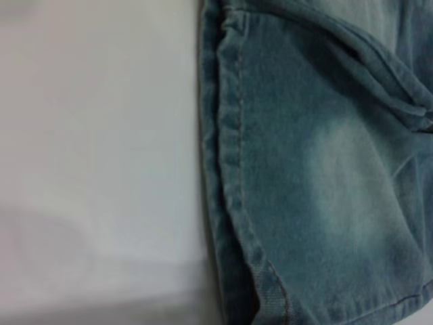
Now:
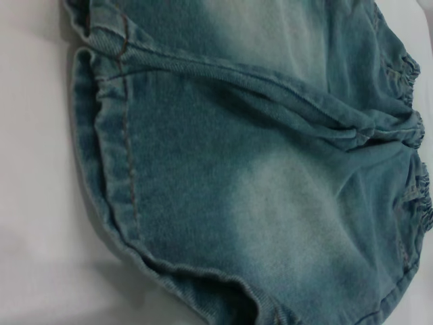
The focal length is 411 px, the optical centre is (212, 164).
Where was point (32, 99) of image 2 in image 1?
[171, 17]
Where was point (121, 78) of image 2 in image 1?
[243, 12]
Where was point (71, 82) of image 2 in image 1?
[202, 8]
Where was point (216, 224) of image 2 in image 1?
[297, 170]
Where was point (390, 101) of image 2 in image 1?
out of view
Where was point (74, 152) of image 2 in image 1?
[197, 73]
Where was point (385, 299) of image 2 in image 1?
[426, 286]
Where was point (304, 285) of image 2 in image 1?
[361, 251]
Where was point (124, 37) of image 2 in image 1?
out of view
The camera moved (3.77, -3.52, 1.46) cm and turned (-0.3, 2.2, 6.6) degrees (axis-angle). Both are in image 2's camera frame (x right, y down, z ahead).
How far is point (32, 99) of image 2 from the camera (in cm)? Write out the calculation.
Match in image 1: (171, 17)
Lens distortion: small
With the camera's turn undone = (171, 17) rotated by (0.3, -2.2, -6.6) degrees = (138, 20)
Parallax in x = 138 - 32 = 106 px
Pixels from centre = 138 - 212 = -74 px
Depth = (focal length * move right - pixels from centre * move ahead) / parallax = (411 * 3.77 - (-74) * 1.46) / 106 = (1549.47 - (-108.04)) / 106 = 1657.51 / 106 = 15.6 cm
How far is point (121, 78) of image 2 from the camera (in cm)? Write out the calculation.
Match in image 1: (243, 12)
Lens distortion: small
With the camera's turn undone = (243, 12) rotated by (0.3, -2.2, -6.6) degrees = (209, 8)
Parallax in x = 209 - 121 = 88 px
Pixels from centre = 209 - 212 = -3 px
Depth = (focal length * move right - pixels from centre * move ahead) / parallax = (411 * 3.77 - (-3) * 1.46) / 88 = (1549.47 - (-4.38)) / 88 = 1553.85 / 88 = 17.7 cm
